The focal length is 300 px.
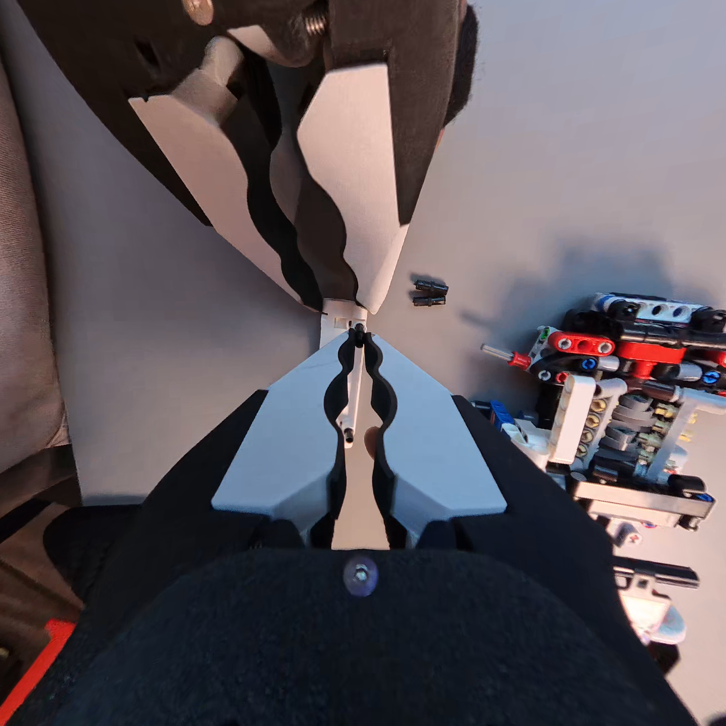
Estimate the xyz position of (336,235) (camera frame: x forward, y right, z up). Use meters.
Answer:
(0.155, -0.013, 0.065)

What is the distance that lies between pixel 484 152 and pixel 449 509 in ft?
0.48

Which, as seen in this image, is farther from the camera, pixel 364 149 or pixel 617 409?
pixel 617 409

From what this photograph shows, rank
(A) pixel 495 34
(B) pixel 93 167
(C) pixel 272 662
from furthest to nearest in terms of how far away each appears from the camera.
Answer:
1. (B) pixel 93 167
2. (A) pixel 495 34
3. (C) pixel 272 662

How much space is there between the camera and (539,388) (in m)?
0.17

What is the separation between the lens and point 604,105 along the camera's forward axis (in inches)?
4.83

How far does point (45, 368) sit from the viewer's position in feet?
0.66

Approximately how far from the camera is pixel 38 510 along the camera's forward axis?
54.7 centimetres

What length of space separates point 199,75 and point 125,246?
0.13 m

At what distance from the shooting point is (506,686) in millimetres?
39

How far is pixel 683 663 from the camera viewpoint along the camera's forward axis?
0.23 metres

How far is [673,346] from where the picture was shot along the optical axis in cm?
11.8

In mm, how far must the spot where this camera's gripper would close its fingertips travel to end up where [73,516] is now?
300

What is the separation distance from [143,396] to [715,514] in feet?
1.20

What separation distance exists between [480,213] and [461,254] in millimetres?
19

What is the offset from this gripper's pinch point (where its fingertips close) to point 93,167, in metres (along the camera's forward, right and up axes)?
(0.007, -0.142, 0.088)

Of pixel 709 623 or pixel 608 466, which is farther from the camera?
pixel 709 623

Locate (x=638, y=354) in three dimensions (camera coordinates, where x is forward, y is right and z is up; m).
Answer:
(0.128, 0.116, 0.004)

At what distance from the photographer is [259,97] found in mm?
94

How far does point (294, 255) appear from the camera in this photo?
0.428 feet

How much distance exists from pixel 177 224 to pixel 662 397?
0.25 metres

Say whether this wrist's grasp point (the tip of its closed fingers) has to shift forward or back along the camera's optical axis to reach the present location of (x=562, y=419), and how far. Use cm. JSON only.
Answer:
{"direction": "back", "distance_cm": 2.6}

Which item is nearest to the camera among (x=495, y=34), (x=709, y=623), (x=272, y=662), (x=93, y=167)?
(x=272, y=662)

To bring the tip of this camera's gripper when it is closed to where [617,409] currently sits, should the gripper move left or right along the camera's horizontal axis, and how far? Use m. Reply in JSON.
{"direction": "right", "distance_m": 0.112}

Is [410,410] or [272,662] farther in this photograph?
[410,410]

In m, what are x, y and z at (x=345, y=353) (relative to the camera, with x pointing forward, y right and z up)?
(0.117, -0.007, 0.004)
